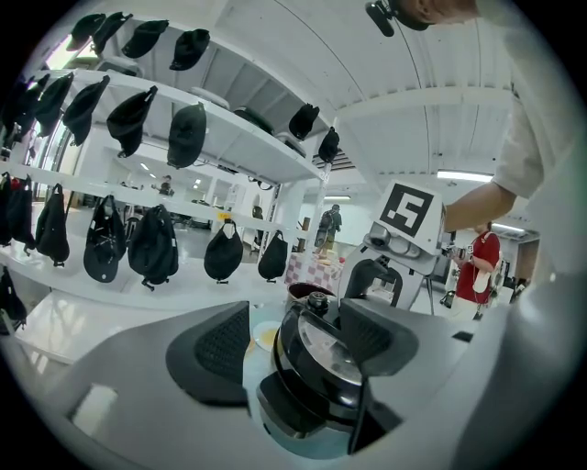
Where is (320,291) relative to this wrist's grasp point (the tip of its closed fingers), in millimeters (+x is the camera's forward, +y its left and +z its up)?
(516, -113, -223)

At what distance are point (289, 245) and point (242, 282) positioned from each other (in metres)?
0.658

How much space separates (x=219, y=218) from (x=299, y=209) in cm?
96.1

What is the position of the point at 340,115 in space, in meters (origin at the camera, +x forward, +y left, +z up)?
(1.573, -0.650, 1.692)

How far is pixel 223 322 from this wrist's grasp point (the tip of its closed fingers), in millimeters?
68

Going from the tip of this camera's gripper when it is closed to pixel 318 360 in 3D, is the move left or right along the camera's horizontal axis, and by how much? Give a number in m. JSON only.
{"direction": "right", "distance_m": 0.020}

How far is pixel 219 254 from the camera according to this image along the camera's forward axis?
48.6 centimetres

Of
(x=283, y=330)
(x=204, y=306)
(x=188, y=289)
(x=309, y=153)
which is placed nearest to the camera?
(x=283, y=330)

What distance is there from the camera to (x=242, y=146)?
69.6cm

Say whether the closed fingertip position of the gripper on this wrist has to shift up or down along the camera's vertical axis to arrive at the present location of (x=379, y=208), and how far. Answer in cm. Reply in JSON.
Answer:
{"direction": "up", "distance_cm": 8.6}

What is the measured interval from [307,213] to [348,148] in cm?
304.4

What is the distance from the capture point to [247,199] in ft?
13.286

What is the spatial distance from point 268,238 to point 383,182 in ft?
10.295

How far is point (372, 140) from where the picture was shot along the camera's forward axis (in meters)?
1.988

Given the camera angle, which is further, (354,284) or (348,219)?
(348,219)

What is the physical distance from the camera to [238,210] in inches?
160.04

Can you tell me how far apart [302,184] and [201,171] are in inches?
191.52

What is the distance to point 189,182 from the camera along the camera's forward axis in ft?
13.539

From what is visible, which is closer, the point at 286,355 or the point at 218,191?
the point at 286,355

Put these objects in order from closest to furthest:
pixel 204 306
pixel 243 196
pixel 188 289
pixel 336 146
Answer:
1. pixel 204 306
2. pixel 188 289
3. pixel 336 146
4. pixel 243 196

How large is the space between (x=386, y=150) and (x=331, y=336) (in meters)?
3.041

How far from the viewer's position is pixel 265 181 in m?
1.248

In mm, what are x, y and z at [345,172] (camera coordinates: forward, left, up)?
(3656, -1435, 1758)

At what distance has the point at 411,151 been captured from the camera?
179.2 cm

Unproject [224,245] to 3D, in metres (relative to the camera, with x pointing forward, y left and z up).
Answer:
(0.512, 0.280, -0.048)

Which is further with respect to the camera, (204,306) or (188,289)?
(188,289)

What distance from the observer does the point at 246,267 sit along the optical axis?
1.093 meters
